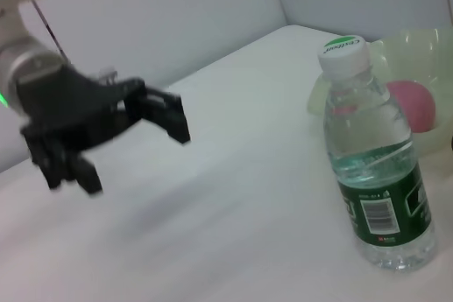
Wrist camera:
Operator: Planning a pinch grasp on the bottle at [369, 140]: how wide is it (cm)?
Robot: About 5.6 cm.
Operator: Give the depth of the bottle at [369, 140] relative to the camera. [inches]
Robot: Roughly 13.9 in from the viewpoint.
